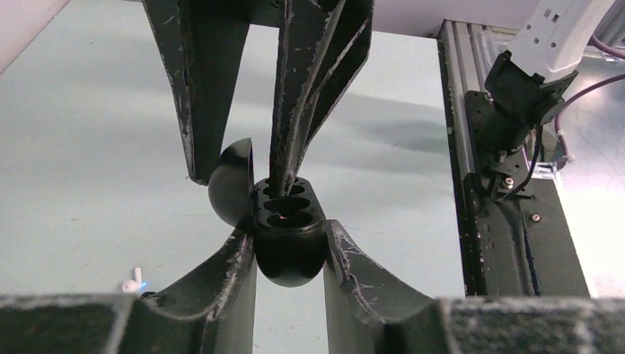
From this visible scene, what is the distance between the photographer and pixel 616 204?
53.0 cm

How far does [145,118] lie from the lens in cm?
56.0

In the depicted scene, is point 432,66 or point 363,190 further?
point 432,66

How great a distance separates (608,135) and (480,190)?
10.40 inches

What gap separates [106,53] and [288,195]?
2.132 feet

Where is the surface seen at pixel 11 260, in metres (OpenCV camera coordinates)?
(-0.338, 0.093, 0.417)

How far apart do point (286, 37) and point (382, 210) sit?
0.398 m

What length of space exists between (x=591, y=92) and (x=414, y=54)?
0.302m

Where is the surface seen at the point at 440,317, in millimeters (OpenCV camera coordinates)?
(12, 13, 37)

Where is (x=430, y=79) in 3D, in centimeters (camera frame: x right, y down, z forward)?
(20.0, -16.5, 66.3)

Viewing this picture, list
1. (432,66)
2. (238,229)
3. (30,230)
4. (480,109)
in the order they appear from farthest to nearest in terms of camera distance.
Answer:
(432,66), (480,109), (30,230), (238,229)

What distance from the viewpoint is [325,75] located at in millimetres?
145

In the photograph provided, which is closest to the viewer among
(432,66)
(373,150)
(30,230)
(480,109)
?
(30,230)

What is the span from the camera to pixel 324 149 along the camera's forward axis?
0.550 m

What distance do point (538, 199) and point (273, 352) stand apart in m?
0.393

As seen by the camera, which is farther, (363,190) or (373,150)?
(373,150)

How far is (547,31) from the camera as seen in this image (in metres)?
0.411

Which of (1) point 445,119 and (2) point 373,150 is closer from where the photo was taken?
(2) point 373,150

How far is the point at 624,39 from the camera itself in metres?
0.769

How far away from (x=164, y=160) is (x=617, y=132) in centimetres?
68.5

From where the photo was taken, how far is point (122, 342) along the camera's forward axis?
0.035m

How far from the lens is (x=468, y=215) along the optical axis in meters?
0.508

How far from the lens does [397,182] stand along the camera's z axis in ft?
1.726
